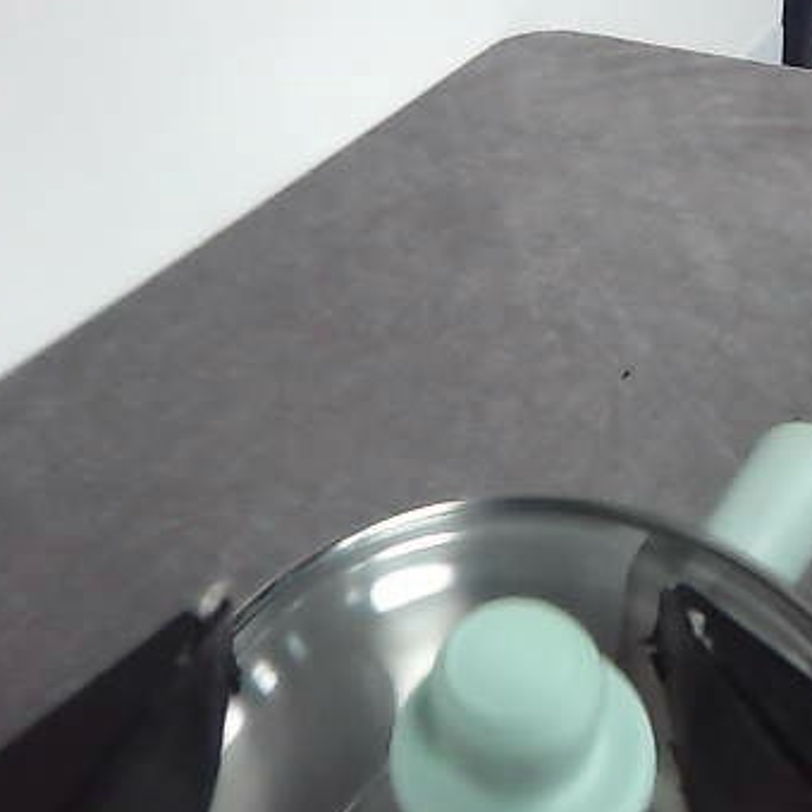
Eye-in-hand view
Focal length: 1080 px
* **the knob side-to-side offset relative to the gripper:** right by 1.3 centimeters
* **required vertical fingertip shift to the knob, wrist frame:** down by 5.6 centimeters
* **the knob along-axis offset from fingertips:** 4.9 centimeters
